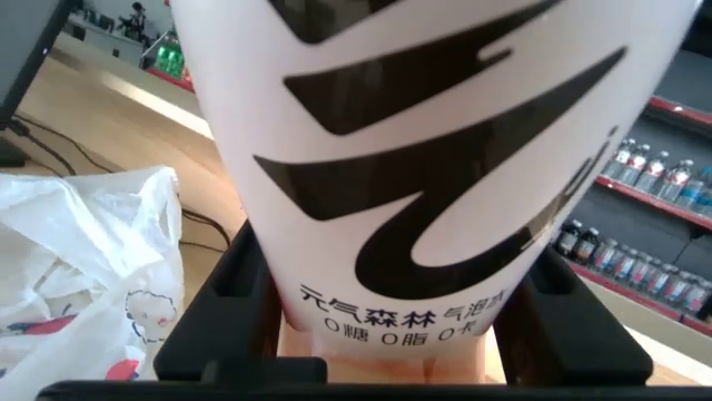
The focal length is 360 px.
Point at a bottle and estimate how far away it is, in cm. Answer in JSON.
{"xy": [653, 170], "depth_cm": 157.1}
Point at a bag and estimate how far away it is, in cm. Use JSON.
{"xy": [92, 263], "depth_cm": 37.6}
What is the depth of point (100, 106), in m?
0.64
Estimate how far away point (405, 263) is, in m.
0.06
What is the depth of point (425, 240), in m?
0.06
